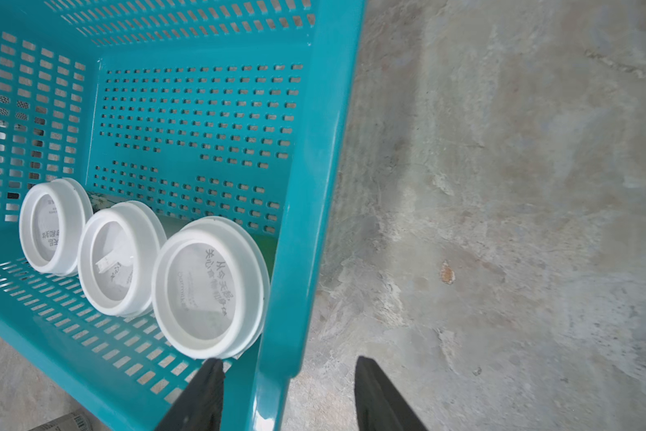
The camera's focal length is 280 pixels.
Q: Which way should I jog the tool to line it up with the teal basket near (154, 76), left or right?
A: Left.
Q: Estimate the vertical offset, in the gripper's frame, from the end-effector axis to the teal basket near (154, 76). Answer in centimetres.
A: 7.7 centimetres up.
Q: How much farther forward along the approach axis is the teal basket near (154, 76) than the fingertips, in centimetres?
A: ~24.4 centimetres.
